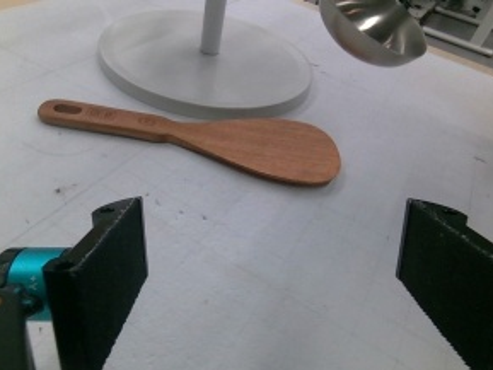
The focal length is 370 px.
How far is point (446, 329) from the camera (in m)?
0.09
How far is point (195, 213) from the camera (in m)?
0.23
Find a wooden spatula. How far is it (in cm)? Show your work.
Position in the image: (275, 149)
Opposite edges: (40, 110), (338, 159)
Apparent size = sqrt((338 - 40)^2 + (159 - 110)^2) = 302 px
Real size: about 22.0 cm
Depth = focal length * real size / apparent size = 370 * 22.0 / 302 = 27.0 cm
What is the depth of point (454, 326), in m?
0.08
